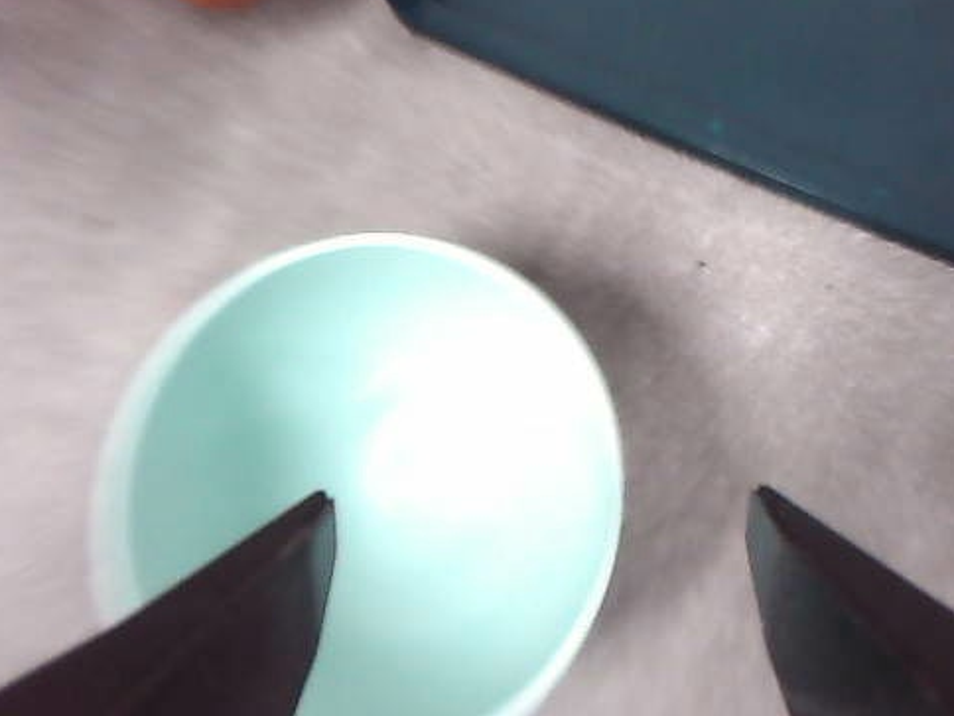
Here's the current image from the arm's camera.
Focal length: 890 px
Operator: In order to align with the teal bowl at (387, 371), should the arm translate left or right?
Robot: Left
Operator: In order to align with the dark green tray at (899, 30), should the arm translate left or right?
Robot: Right
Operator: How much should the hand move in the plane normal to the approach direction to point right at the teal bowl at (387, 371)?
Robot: 0.044 meters left, 0.038 meters down
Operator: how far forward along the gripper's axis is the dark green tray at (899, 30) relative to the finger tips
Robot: 0.158 meters
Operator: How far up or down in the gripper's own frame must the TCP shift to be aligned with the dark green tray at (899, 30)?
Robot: 0.053 meters up
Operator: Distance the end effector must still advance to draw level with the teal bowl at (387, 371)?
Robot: 0.126 meters
